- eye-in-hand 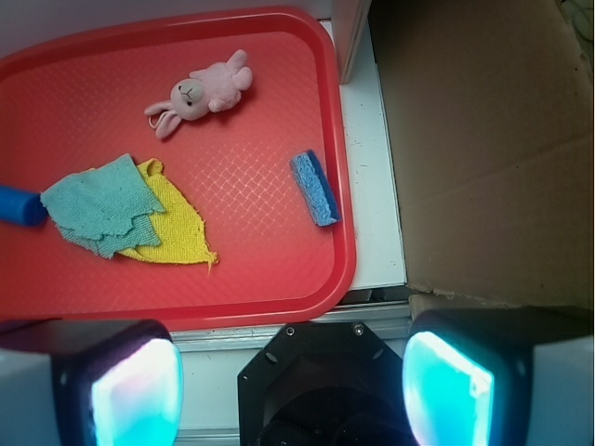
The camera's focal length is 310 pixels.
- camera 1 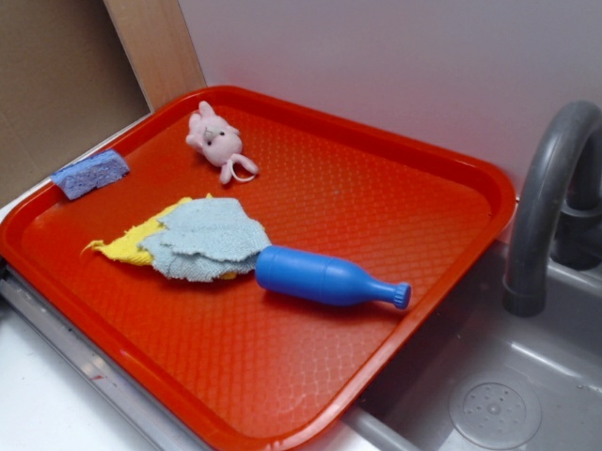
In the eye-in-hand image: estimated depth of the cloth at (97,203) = 30.8 centimetres
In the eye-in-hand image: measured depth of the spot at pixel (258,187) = 31.6 centimetres
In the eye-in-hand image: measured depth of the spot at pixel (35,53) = 31.5 centimetres
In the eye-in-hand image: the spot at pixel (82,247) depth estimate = 31.5 centimetres
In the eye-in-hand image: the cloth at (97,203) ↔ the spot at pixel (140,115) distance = 10.4 centimetres
